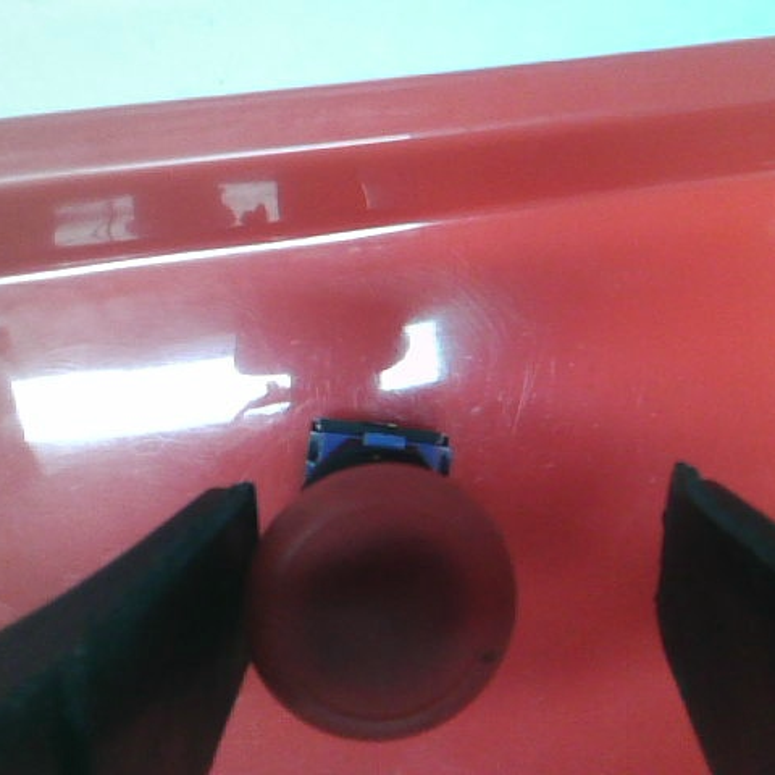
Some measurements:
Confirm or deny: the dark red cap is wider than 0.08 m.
No

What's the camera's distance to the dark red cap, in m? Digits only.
0.109

